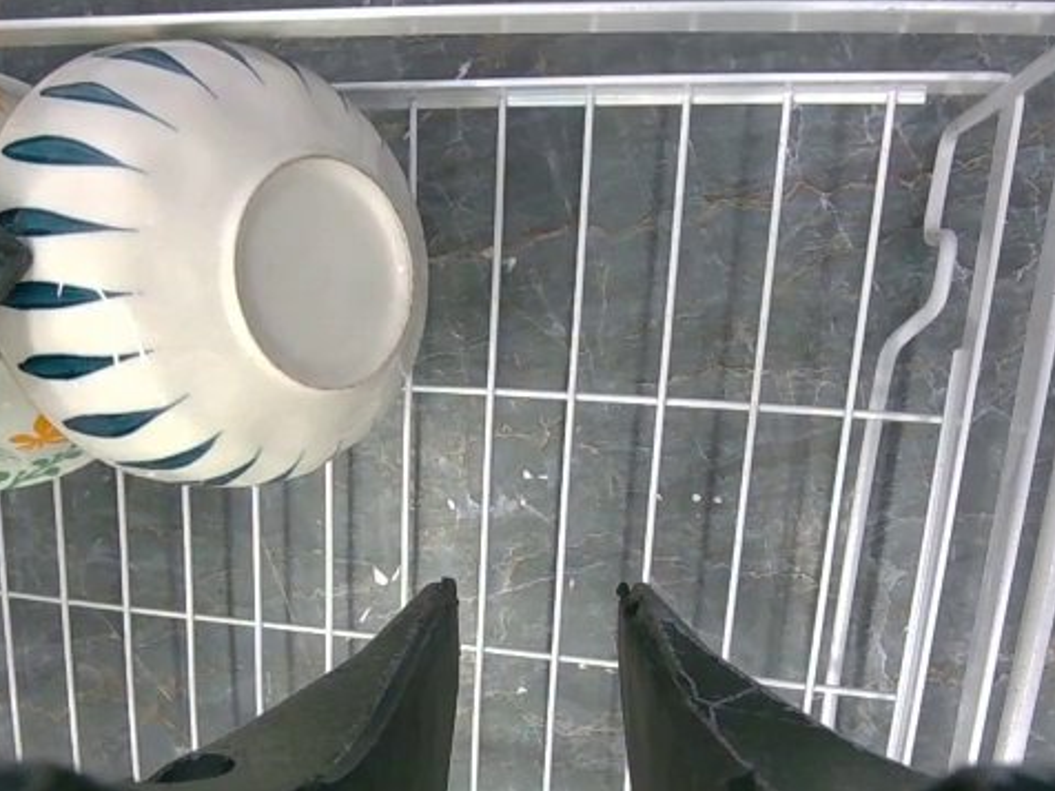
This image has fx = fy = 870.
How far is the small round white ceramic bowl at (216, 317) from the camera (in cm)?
19.6
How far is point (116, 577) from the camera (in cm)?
36.2
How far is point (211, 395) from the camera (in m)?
0.192
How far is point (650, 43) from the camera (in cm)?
27.5
